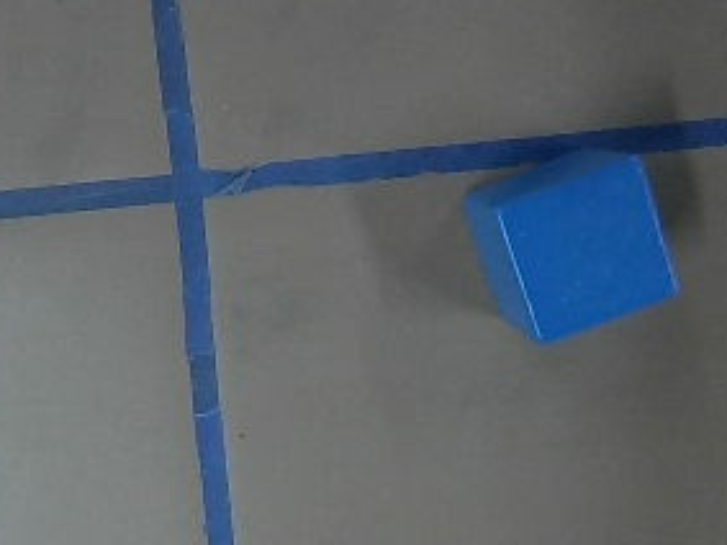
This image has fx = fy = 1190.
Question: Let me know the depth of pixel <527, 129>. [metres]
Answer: 0.439 metres.

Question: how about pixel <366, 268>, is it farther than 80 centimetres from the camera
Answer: No.

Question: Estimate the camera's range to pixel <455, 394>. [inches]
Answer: 17.7 inches.

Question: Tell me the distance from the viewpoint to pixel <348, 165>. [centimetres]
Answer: 43.2 centimetres.

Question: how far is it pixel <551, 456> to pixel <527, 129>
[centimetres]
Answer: 12.3 centimetres.

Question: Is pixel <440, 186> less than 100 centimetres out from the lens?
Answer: Yes.

